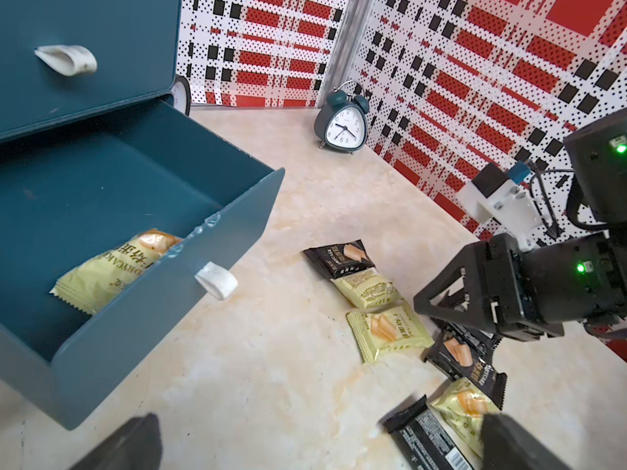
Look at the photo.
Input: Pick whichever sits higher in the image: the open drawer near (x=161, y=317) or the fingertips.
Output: In the image, the open drawer near (x=161, y=317) appears higher than the fingertips.
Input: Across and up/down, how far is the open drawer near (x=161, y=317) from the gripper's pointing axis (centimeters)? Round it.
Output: It's 9 centimeters left and 4 centimeters down in the gripper's frame.
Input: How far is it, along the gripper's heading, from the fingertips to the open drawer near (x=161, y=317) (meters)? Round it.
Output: It's 0.09 meters.
